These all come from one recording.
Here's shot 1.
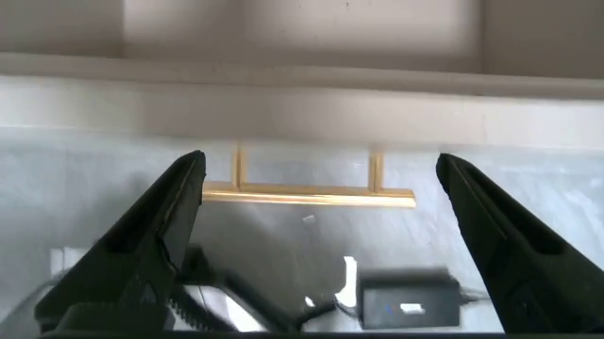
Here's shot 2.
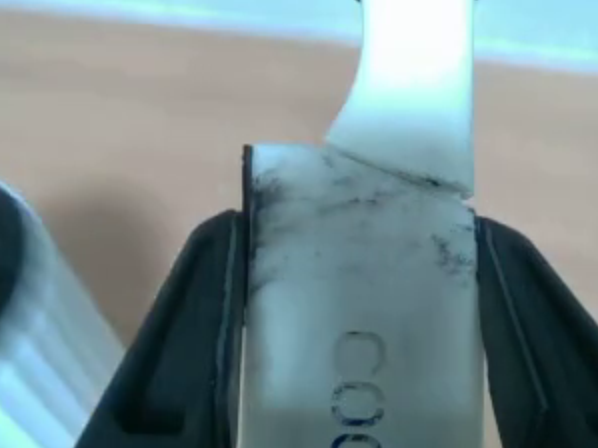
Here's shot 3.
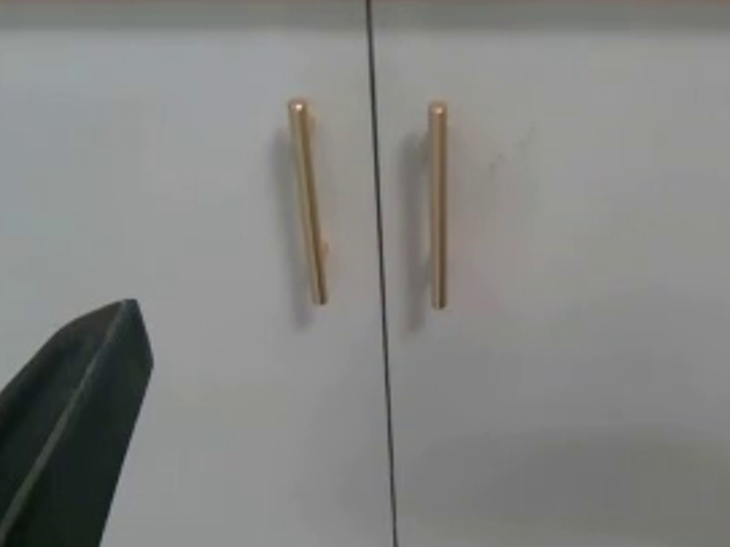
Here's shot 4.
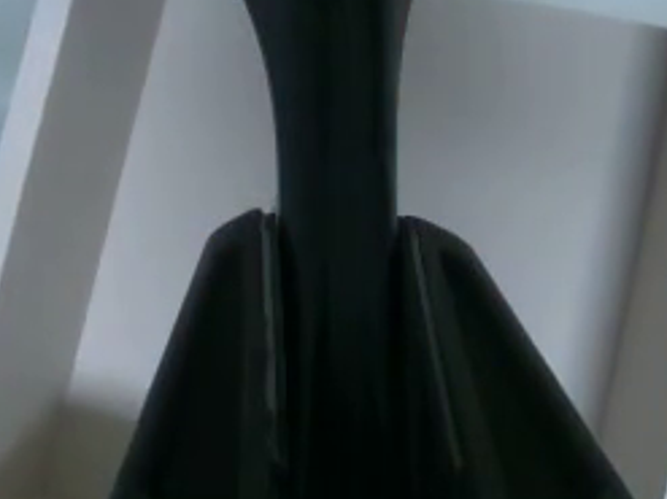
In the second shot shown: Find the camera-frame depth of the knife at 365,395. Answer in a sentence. From where the picture was taken, the knife at 365,395 is about 115 mm away.
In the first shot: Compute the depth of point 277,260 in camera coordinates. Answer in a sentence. Point 277,260 sits 714 mm from the camera.
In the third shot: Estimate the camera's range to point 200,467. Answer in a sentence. The distance from the camera to point 200,467 is 785 mm.
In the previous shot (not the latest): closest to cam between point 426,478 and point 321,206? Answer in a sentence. Of point 426,478 and point 321,206, the lower depth value goes to point 321,206.
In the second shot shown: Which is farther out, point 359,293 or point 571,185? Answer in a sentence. Depth comparison of point 359,293 and point 571,185: the farther is point 571,185.
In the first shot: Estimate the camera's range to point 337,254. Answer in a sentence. Relative to the camera, point 337,254 sits at a depth of 717 mm.
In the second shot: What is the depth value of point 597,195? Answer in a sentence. Point 597,195 lies at roughly 576 mm from the camera.
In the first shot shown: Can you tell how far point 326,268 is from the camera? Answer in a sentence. The camera is separated from point 326,268 by 719 mm.
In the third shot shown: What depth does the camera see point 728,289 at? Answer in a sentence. The z-distance from the camera to point 728,289 is 607 mm.
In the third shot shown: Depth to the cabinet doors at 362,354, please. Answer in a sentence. Along the camera's viewing axis, the cabinet doors at 362,354 are 678 mm out.
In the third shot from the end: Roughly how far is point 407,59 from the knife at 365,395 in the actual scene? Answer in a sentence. The real-world distance between point 407,59 and the knife at 365,395 is approximately 66 mm.
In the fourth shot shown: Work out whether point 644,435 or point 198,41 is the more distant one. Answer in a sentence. Between point 644,435 and point 198,41, the object deeper in the scene is point 198,41.
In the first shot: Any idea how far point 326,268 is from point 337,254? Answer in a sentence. Measured in 3D, the distance from point 326,268 to point 337,254 is 43 mm.
